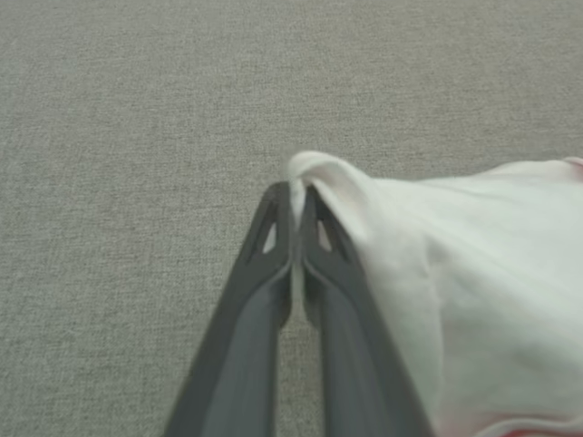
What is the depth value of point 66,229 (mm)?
184 mm
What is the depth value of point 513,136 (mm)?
213 mm
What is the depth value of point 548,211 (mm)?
123 mm
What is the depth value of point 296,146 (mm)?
210 mm
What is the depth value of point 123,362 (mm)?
156 mm
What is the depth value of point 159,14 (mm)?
293 mm
